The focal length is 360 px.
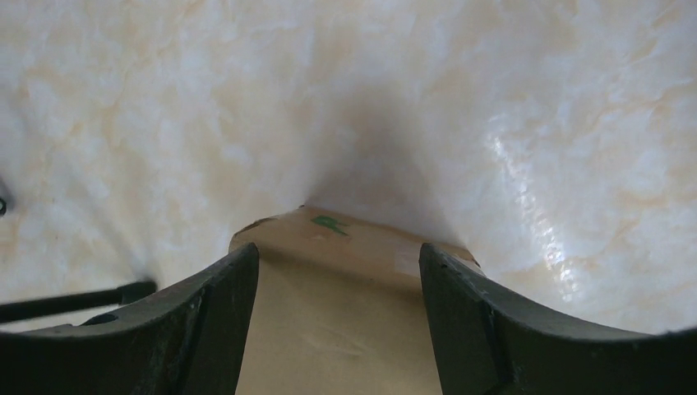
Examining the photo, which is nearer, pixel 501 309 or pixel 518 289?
pixel 501 309

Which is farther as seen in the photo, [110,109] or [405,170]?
[110,109]

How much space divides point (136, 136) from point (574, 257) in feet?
1.040

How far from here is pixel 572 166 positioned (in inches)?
8.17

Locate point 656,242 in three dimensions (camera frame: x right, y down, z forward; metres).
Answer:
(0.179, 0.025, 0.204)

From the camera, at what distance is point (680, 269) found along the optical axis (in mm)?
203

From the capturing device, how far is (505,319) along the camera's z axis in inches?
3.03

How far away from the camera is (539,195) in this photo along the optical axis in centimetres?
21.4

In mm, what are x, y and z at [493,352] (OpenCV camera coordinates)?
(33, 35, 80)

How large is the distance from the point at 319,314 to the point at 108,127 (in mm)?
237

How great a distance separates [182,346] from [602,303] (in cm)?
23.7

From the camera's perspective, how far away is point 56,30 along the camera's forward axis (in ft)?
0.893

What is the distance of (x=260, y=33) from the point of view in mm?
237

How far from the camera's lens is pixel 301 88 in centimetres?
23.7

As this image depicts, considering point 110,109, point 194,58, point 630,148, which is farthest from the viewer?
point 110,109

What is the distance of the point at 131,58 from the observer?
0.261 meters

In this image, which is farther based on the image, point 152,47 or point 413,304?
point 152,47

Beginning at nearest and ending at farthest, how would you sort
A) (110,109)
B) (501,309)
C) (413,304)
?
(501,309), (413,304), (110,109)

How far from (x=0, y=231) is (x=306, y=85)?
31.6 centimetres

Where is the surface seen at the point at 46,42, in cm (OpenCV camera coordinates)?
(-23.7, -12.3, 27.6)

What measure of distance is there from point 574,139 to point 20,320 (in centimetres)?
35.5

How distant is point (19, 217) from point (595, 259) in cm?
45.1

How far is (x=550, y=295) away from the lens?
22.1 cm
